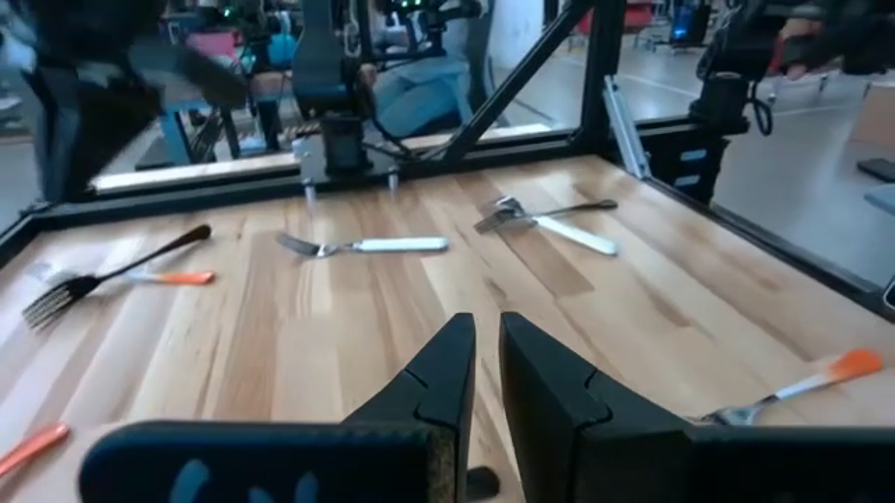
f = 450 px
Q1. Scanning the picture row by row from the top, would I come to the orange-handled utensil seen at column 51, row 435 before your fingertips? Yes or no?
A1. no

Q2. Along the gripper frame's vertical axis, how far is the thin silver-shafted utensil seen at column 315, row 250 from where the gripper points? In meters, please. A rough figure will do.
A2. down: 0.10

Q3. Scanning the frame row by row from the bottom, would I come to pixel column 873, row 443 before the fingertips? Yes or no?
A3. yes

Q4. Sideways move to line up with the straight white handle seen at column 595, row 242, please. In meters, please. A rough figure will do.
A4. right: 0.13

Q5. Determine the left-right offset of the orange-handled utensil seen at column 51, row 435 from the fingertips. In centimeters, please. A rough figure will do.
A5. left: 26

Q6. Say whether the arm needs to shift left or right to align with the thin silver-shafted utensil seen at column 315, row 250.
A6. left

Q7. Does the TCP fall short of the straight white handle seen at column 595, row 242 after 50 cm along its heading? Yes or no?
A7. no

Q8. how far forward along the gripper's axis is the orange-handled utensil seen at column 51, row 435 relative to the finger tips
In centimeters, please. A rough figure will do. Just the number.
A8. 12

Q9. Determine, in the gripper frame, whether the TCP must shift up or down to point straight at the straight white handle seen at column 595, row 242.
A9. down

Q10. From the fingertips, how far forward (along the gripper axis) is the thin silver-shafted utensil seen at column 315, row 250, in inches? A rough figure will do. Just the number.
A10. 13

